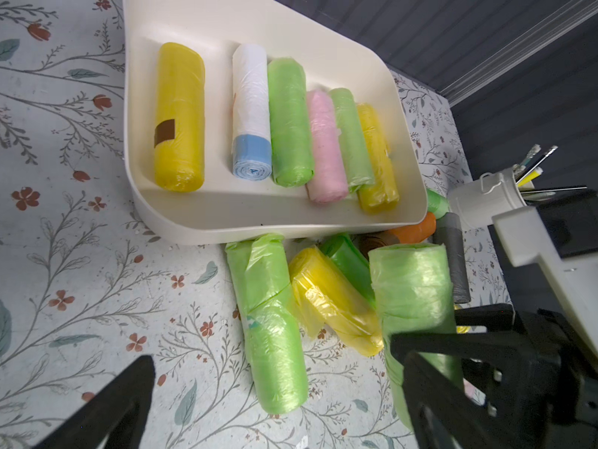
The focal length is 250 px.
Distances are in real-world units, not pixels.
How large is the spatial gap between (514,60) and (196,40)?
74.6 centimetres

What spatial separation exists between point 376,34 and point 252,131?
0.453 meters

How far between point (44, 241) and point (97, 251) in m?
0.035

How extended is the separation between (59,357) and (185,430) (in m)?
0.110

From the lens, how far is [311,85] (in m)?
0.401

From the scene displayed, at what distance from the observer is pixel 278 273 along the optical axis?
0.781 ft

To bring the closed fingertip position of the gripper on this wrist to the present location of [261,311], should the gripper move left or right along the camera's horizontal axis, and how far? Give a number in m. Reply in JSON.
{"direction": "left", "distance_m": 0.025}

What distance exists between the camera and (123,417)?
7.3cm

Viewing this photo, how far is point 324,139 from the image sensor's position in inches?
12.63

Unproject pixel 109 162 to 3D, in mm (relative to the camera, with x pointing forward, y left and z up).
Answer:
(215, 174, 53)

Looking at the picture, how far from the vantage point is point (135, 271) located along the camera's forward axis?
206 mm

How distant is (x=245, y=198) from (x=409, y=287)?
0.606ft

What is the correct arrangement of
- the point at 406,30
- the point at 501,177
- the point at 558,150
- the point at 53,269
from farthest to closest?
the point at 558,150, the point at 406,30, the point at 501,177, the point at 53,269

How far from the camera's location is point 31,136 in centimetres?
18.6

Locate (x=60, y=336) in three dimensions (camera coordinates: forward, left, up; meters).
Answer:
(0.169, 0.176, -0.077)

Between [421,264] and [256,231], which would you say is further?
[256,231]

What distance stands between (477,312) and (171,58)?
32.8cm

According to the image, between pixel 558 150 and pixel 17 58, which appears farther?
pixel 558 150

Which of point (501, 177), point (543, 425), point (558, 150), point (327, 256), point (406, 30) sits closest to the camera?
point (543, 425)

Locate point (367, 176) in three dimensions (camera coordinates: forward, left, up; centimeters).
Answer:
(34.1, -8.9, 5.9)

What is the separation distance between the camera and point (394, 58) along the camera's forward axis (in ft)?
2.012

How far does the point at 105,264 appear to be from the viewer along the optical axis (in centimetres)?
19.5

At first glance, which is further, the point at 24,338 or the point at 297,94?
the point at 297,94

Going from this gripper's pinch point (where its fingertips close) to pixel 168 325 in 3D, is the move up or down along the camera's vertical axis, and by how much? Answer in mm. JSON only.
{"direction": "down", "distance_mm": 32}

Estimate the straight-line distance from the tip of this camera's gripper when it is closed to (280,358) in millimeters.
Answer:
134

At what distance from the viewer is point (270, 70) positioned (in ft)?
0.990

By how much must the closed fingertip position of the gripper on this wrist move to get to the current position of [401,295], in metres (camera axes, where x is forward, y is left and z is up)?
(0.089, -0.080, 0.004)
